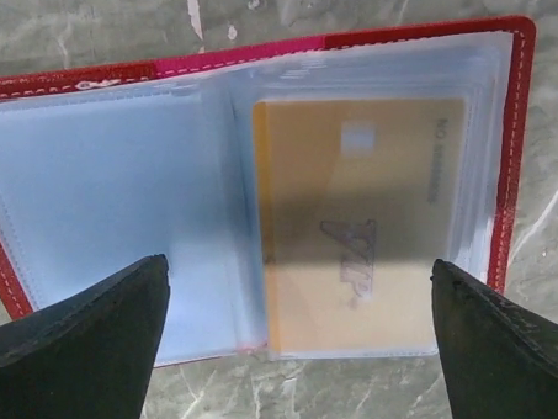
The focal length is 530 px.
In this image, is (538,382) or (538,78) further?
(538,78)

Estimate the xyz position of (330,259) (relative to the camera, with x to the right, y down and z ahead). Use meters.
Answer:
(0.015, 0.014, 0.154)

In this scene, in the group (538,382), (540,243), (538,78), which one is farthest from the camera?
(540,243)

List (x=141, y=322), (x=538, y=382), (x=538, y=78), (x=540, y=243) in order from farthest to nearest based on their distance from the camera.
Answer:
(x=540, y=243) → (x=538, y=78) → (x=141, y=322) → (x=538, y=382)

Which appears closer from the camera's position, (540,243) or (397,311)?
(397,311)

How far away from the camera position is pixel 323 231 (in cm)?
14.9

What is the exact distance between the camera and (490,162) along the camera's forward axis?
149 millimetres

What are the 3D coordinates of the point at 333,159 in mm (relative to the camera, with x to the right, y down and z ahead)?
(14, -13, 137)

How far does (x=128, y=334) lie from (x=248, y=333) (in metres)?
0.058

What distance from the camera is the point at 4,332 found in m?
0.096

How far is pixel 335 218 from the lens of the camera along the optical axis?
14.7cm

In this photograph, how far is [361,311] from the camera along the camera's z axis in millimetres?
164

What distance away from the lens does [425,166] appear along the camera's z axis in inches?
5.43

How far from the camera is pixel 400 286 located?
159 millimetres

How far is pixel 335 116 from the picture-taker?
0.131m

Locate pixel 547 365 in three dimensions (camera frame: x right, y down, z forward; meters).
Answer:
(0.039, 0.023, 0.074)

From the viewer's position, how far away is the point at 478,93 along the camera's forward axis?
12.9cm

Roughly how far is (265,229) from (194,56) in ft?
0.162

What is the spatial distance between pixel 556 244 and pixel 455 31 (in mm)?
94

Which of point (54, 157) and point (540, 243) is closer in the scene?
point (54, 157)

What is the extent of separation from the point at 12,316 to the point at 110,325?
0.232 ft

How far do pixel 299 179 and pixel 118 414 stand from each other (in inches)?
2.73

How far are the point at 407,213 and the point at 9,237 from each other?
10.6 cm
